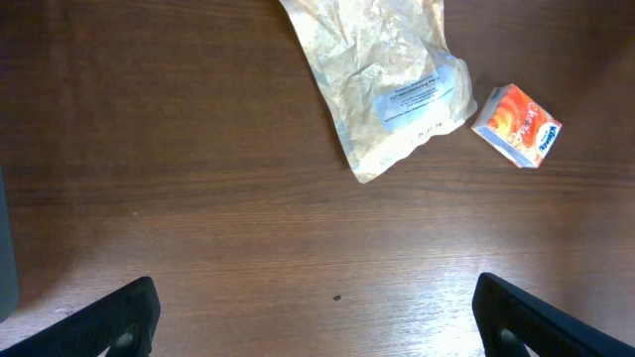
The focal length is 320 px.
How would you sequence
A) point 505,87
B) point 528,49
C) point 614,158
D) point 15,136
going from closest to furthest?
point 15,136, point 505,87, point 528,49, point 614,158

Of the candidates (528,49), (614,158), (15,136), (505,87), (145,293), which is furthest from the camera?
(614,158)

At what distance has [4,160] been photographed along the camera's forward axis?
0.869 ft

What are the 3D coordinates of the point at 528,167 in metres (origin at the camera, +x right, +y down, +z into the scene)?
(0.217, -0.012, 0.330)

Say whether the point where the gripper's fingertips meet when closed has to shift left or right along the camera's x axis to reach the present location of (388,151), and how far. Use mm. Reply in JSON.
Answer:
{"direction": "right", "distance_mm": 62}

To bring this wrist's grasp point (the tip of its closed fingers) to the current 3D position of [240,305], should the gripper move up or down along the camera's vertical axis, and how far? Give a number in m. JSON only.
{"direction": "down", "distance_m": 0.088}

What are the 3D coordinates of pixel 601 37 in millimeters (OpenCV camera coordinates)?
(312, -157, 353)

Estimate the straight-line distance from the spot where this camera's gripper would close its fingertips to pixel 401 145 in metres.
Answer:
0.203

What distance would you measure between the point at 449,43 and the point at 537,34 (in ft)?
0.338

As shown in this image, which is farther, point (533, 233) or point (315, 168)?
point (533, 233)

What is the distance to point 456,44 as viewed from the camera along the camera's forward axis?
32.4cm

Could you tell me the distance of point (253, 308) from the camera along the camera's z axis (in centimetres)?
30.9

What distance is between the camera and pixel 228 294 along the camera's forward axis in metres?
0.304

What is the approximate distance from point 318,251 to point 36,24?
31.0cm

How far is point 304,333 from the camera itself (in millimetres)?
320

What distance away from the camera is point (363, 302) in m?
0.328

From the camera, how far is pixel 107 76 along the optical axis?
0.274 meters

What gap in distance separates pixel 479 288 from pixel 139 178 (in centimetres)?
28.2

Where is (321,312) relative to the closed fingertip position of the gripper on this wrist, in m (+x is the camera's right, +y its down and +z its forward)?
(0.004, 0.100, 0.226)

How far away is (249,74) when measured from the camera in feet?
0.962

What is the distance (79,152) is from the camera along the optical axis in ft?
0.899

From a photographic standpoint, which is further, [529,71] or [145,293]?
[529,71]

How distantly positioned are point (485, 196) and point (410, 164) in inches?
3.70

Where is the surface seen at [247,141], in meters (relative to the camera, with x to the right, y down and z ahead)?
(-0.066, -0.035, 0.297)

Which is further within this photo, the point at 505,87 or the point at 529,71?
the point at 529,71

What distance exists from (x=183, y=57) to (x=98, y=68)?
70mm

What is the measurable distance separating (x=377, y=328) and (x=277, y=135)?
0.222m
